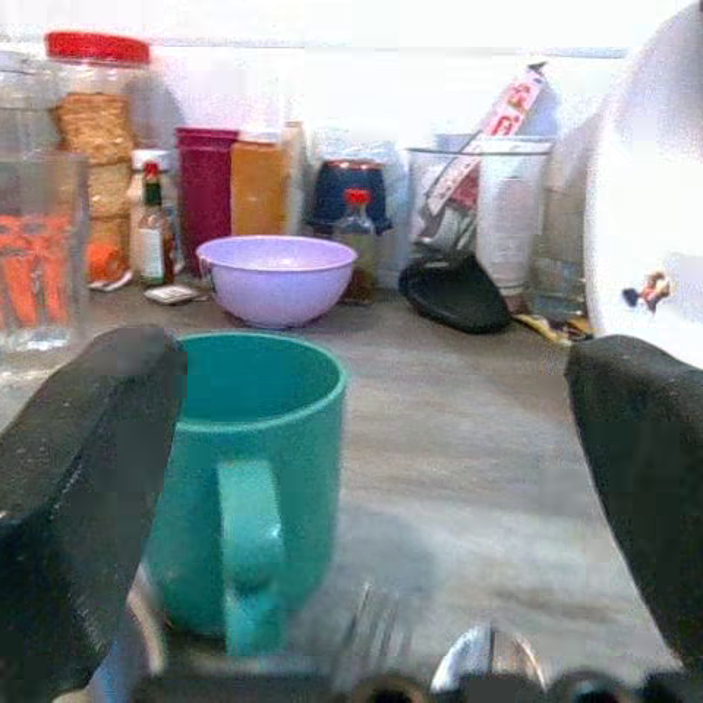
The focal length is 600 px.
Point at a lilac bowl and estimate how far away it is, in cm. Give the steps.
Position in the image: (274, 281)
Edges: (213, 282), (347, 282)
Span in pixels = 347 - 213 = 134 px
Actual span ≈ 11.3 cm
Depth = focal length * actual span / span in pixels = 600 * 11.3 / 134 = 50.6 cm
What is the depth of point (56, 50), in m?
0.615
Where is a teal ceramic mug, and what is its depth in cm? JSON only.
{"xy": [242, 538], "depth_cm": 16.1}
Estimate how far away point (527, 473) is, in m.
0.313
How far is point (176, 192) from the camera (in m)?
0.624
